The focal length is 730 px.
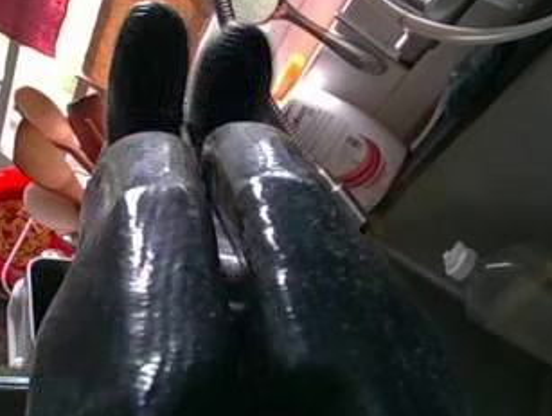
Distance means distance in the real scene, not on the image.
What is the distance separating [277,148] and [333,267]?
0.020 m

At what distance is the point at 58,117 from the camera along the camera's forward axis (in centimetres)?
73.1

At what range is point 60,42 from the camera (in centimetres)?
76.6

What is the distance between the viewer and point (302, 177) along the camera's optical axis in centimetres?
7.5

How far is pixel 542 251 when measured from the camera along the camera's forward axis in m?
0.641

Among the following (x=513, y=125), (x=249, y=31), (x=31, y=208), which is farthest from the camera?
(x=31, y=208)

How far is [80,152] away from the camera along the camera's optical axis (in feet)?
2.437

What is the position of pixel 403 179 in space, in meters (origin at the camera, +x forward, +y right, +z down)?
(0.687, 0.115, -0.028)

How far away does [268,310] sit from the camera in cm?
6.2

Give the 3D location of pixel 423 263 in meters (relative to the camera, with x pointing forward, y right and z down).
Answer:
(0.727, 0.140, 0.052)

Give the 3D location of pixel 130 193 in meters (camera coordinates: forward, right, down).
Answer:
(0.068, -0.014, -0.001)

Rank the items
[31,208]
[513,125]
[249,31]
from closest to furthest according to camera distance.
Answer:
1. [249,31]
2. [513,125]
3. [31,208]

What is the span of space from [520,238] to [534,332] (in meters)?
0.080

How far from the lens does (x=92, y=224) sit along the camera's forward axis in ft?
0.223

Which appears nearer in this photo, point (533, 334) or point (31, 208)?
point (533, 334)

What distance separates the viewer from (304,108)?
695 millimetres

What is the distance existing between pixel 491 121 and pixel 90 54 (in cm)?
39.2

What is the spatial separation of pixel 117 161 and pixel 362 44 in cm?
60.9

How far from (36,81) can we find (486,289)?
524 mm

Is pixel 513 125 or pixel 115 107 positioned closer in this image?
pixel 115 107

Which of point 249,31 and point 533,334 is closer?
point 249,31

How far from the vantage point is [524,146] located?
600 mm

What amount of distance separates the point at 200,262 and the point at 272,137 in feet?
0.082
